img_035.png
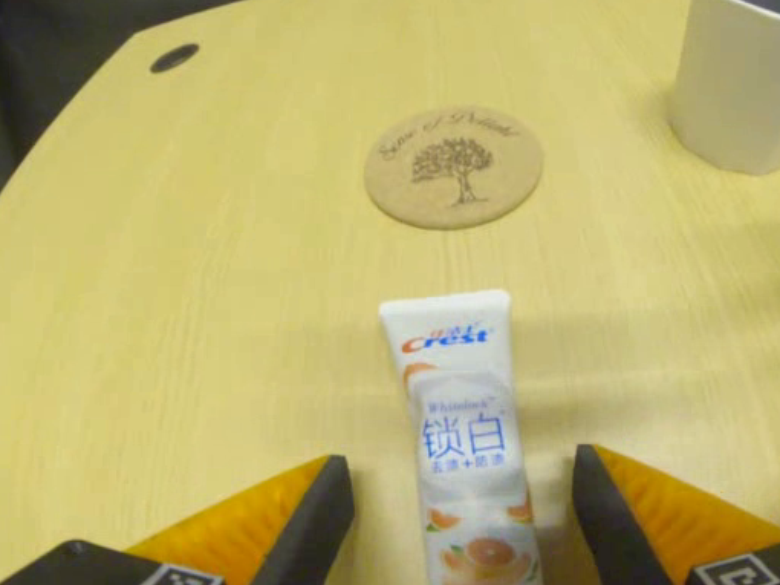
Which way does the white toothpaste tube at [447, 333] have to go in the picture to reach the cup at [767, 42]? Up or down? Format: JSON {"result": "up"}
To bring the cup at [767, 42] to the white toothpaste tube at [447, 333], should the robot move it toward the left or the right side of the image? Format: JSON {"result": "left"}
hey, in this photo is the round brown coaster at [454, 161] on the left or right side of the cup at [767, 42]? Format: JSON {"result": "left"}
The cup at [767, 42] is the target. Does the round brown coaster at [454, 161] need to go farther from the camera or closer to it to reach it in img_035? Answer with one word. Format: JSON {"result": "closer"}
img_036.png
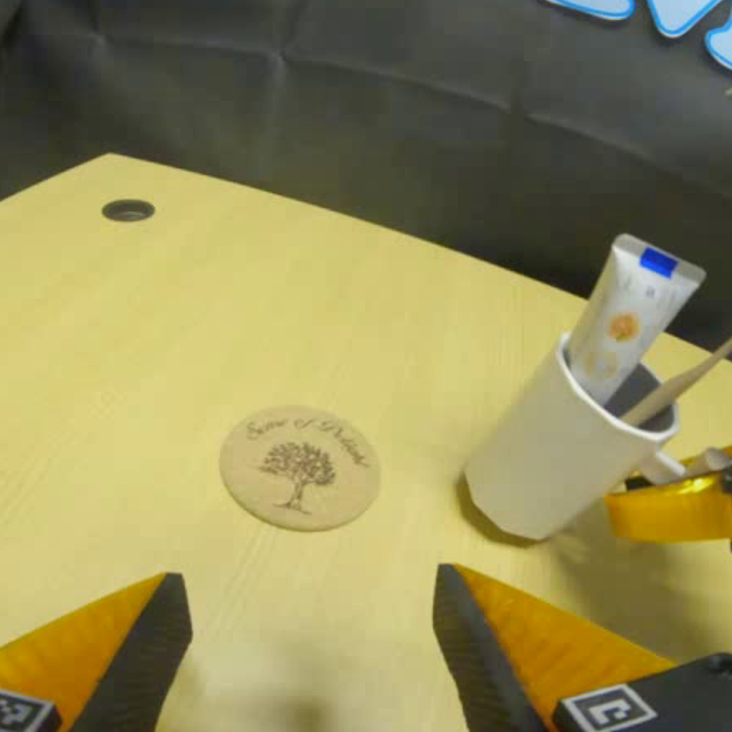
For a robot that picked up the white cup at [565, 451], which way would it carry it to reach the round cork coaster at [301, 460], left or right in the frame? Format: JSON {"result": "left"}
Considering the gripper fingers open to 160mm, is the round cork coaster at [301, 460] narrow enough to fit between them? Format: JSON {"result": true}
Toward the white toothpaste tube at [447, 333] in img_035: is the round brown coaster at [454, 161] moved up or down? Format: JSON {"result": "down"}
